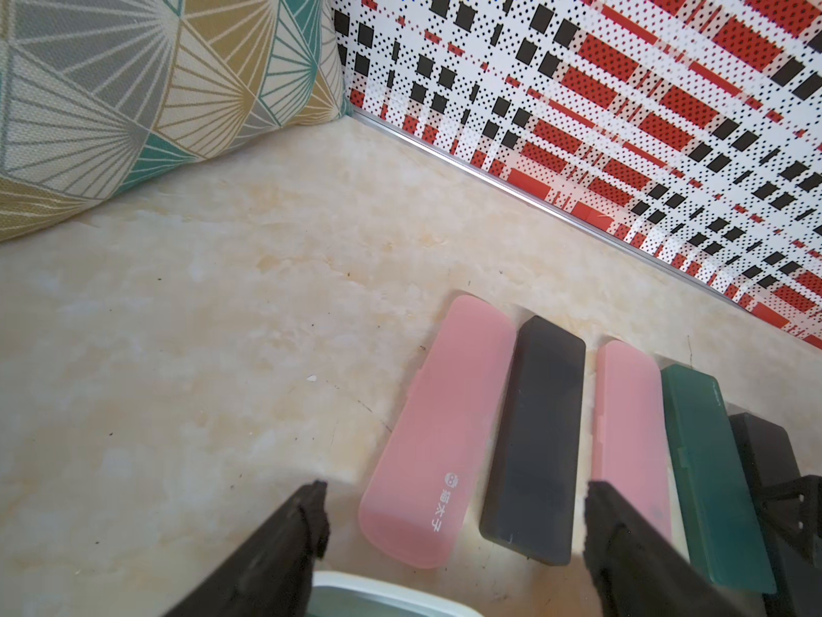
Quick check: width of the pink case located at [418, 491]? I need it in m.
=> 0.074 m.
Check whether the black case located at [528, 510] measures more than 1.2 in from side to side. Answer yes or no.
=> Yes.
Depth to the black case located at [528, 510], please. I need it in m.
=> 0.263 m.
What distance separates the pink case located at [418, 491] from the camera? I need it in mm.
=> 251 mm.
